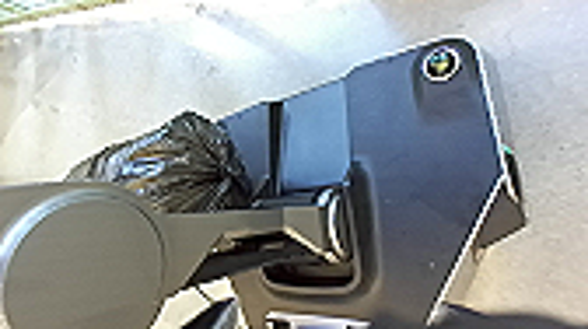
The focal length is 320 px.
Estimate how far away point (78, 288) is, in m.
0.206
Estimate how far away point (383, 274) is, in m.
0.511
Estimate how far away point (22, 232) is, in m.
0.190
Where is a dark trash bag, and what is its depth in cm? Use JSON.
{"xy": [180, 166], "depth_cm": 46.9}
